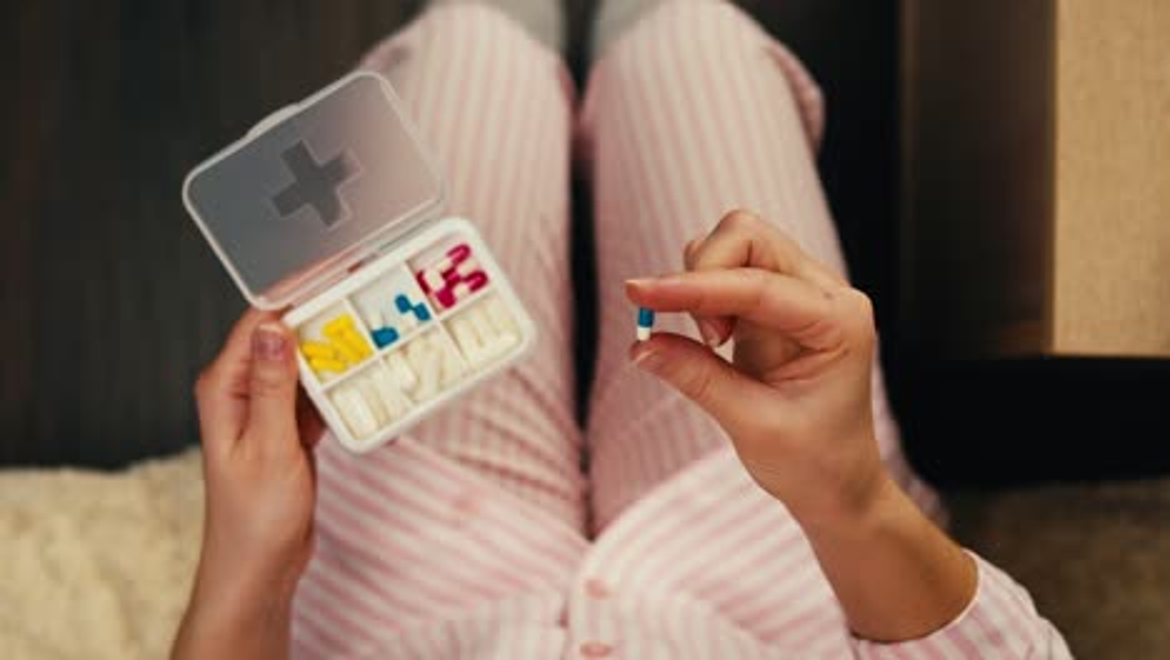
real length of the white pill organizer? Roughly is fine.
121 millimeters

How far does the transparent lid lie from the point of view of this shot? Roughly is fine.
595 millimeters

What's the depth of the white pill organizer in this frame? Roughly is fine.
595 millimeters

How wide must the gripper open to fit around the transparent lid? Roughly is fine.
84 millimeters

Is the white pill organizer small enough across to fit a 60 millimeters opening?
No

